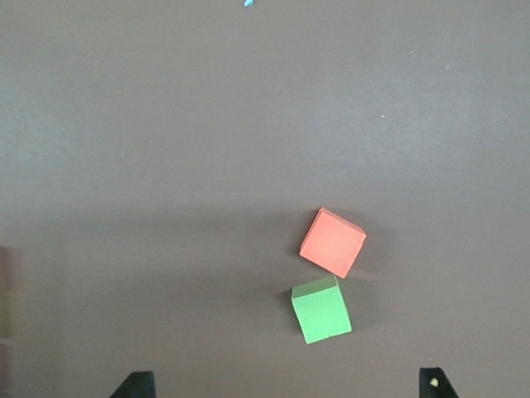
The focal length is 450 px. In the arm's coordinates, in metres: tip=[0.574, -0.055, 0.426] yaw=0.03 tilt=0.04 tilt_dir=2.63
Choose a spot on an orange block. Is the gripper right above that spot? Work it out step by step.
Orange block: at (332, 245)
Spot straight below the gripper: (317, 232)
Error right in the image ≈ 0.018 m
Error up in the image ≈ -0.015 m
Image right, in the arm's axes = (cos(yaw), sin(yaw)) = (cos(0.03), sin(0.03)) = (1.000, 0.030)
Image up, in the arm's axes = (-sin(yaw), cos(yaw)) = (-0.030, 1.000)
Move = error right · image right + error up · image up = 0.018 · (1.000, 0.030) + (-0.015) · (-0.030, 1.000) = (0.018, -0.014) m
New position = tip + move = (0.574, -0.055) + (0.018, -0.014) = (0.592, -0.069) m
Length of the move = √(0.018² + (-0.014)²) = 0.023 m
Lined up (within 0.02 m)? 0.023 ≥ 0.02, so no
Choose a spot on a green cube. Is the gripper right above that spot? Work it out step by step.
Green cube: at (319, 303)
Spot straight below the gripper: (317, 232)
Error right in the image ≈ 0.001 m
Error up in the image ≈ -0.086 m
Image right, in the arm's axes = (cos(yaw), sin(yaw)) = (cos(0.03), sin(0.03)) = (1.000, 0.030)
Image up, in the arm's axes = (-sin(yaw), cos(yaw)) = (-0.030, 1.000)
Move = error right · image right + error up · image up = 0.001 · (1.000, 0.030) + (-0.086) · (-0.030, 1.000) = (0.004, -0.086) m
New position = tip + move = (0.574, -0.055) + (0.004, -0.086) = (0.578, -0.141) m
Length of the move = √(0.004² + (-0.086)²) = 0.086 m
Lined up (within 0.02 m)? 0.086 ≥ 0.02, so no
